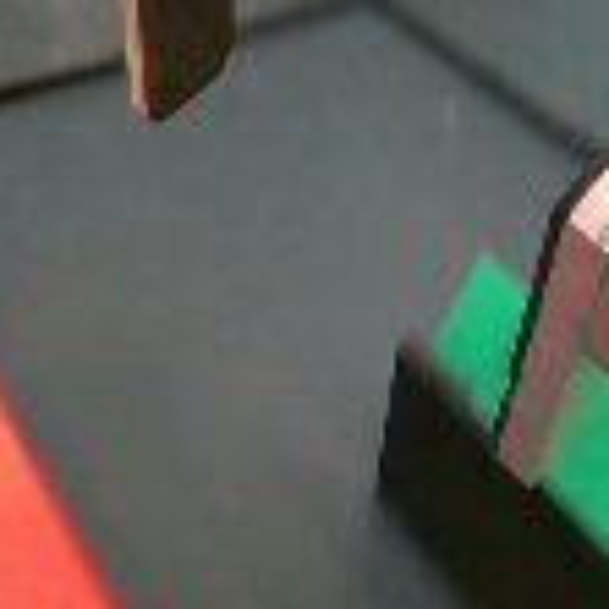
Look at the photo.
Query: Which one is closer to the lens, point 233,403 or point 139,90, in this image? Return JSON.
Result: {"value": "point 139,90"}
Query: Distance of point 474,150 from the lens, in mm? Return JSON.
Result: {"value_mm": 482}
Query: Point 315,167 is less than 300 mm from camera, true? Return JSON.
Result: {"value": false}
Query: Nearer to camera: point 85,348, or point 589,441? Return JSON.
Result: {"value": "point 589,441"}
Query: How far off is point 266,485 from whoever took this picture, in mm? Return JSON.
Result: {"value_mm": 303}
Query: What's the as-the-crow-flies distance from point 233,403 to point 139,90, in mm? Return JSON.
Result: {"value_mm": 177}
